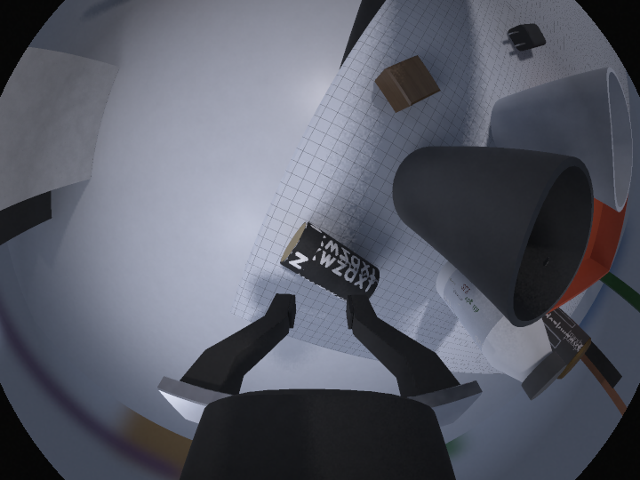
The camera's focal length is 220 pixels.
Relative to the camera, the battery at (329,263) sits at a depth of 13.0 centimetres.
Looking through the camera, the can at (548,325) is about 14.5 centimetres away.
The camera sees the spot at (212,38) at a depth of 49.9 centimetres.
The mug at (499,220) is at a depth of 5.0 centimetres.
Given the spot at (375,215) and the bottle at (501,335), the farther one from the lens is the spot at (375,215).
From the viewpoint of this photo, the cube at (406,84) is 9.6 centimetres away.
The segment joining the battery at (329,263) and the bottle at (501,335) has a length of 12.0 centimetres.
